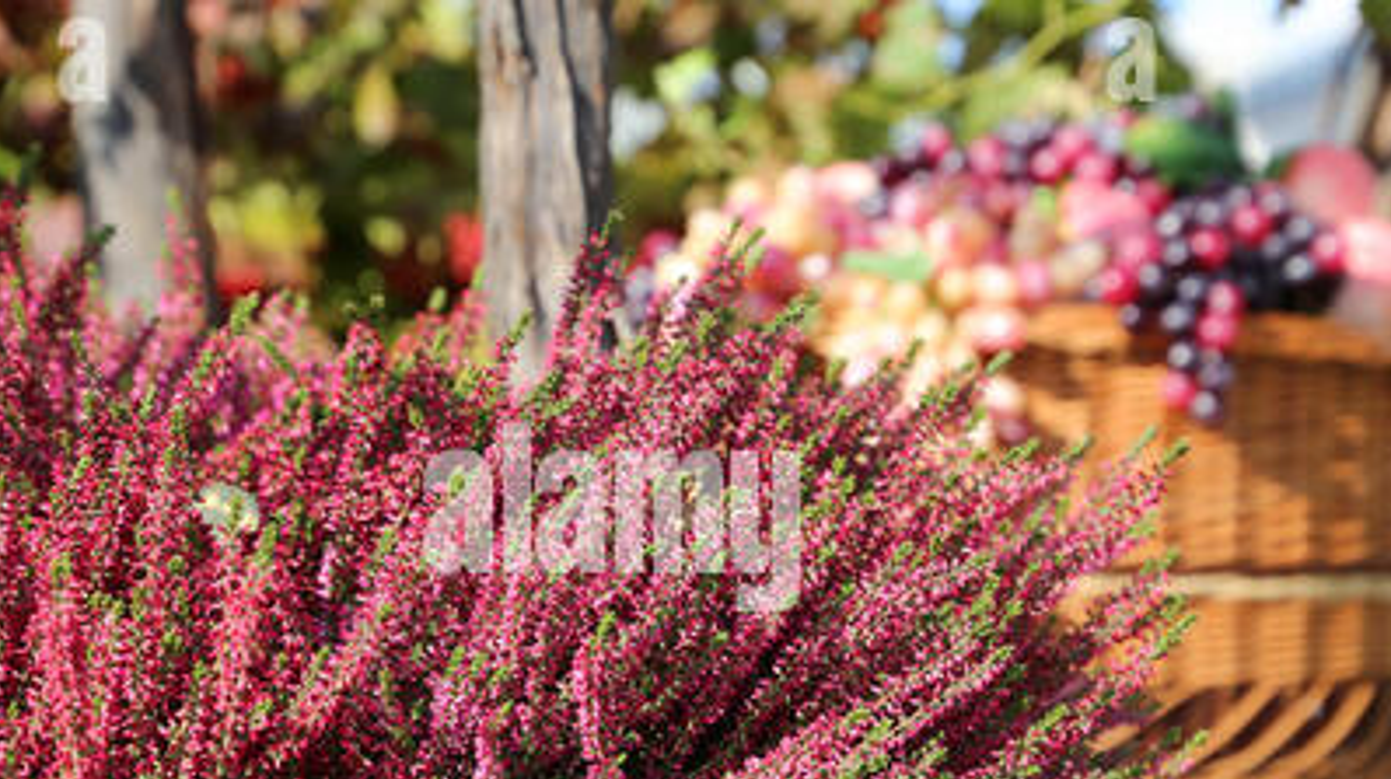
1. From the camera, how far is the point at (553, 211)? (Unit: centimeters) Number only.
125.1
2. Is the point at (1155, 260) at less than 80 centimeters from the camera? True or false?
False
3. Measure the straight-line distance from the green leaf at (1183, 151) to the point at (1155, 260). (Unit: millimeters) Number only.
152
